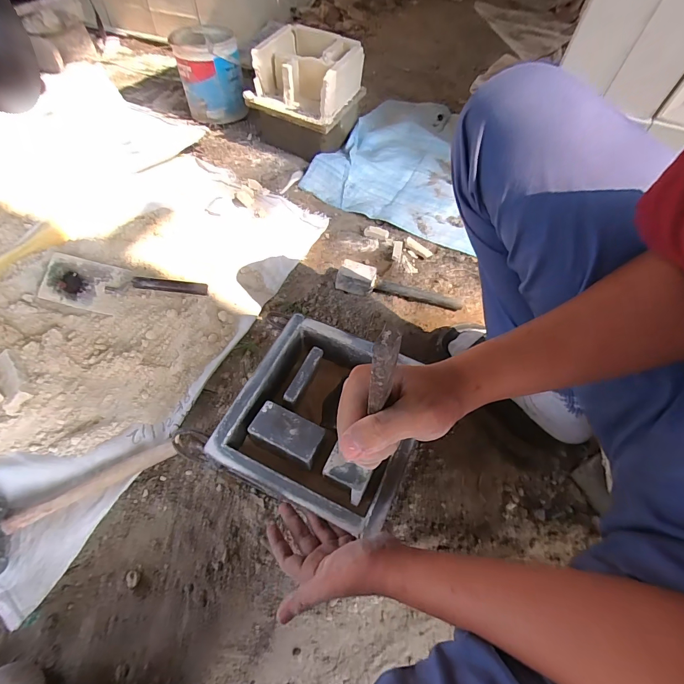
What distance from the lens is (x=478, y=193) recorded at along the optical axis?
14.64 inches

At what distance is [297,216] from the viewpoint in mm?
855

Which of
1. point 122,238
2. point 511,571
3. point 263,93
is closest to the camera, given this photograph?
point 511,571

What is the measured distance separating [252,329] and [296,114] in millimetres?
580

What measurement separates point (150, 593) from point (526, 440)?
23.68 inches

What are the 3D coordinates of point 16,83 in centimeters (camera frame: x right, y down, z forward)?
(-97.6, -77.4, 107.0)

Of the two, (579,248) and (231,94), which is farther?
(231,94)

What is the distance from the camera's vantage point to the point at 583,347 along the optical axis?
0.973ft

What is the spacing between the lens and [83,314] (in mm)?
676

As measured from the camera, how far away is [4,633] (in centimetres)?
43.9

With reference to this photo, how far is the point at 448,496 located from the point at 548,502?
14.8 centimetres

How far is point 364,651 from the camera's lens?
1.517ft

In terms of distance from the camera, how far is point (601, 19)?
67.0 centimetres

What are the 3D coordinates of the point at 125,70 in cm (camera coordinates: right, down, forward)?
(-71.9, -90.3, 118.6)

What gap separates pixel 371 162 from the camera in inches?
37.53

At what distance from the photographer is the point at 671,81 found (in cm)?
69.2

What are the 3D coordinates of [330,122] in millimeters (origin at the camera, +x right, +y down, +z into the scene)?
(-29, -540, 880)

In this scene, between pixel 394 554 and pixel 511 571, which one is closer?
pixel 511 571

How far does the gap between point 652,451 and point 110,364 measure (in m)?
0.763

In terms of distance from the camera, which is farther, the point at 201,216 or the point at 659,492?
the point at 201,216

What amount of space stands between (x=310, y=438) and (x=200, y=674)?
31.3 cm

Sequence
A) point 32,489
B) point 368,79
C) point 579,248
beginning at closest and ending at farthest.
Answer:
point 579,248 → point 32,489 → point 368,79

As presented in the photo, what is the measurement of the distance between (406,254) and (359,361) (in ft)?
1.203
